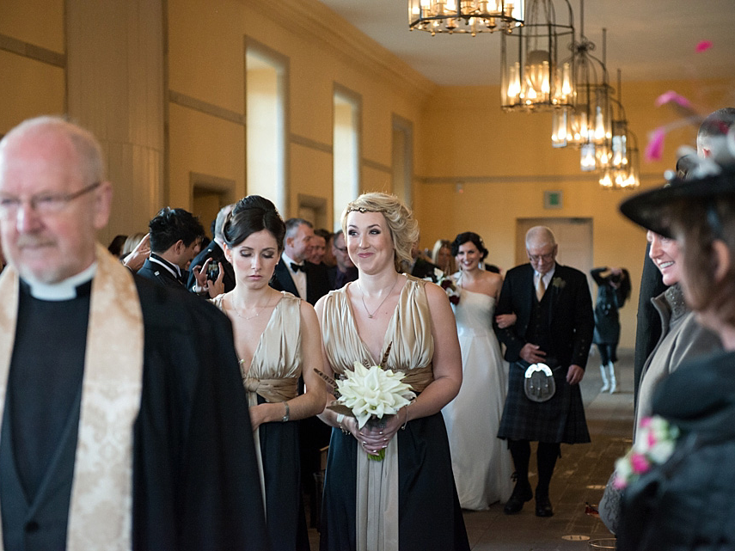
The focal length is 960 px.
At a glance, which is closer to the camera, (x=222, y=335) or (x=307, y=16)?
(x=222, y=335)

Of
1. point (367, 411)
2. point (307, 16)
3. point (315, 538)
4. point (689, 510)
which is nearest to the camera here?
point (689, 510)

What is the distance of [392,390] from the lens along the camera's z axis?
3659 millimetres

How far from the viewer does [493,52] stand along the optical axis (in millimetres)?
16090

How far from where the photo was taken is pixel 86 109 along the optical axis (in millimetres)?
8234

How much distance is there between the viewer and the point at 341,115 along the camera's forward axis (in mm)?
15505

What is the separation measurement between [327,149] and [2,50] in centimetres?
691

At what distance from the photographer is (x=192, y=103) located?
10237mm

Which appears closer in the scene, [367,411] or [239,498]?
[239,498]

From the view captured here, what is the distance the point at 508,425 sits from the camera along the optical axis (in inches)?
257

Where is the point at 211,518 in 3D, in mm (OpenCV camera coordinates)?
(-347, 543, 2140)

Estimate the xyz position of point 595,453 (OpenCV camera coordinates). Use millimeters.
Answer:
(2058, 1608, 8629)

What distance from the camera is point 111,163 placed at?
8.33m

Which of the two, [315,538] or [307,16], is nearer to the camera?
[315,538]

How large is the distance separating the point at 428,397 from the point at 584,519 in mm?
2972

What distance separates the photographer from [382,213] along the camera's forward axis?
159 inches

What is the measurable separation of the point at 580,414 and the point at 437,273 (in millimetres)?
1437

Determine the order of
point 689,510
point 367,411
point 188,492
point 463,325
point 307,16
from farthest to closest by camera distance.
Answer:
point 307,16, point 463,325, point 367,411, point 188,492, point 689,510

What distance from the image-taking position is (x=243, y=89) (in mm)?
11452

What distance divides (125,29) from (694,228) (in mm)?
7663

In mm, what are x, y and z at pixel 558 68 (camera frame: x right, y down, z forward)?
(1782, -1934, 8921)

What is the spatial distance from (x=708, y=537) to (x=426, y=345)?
93.1 inches

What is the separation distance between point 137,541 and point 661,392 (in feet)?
3.85
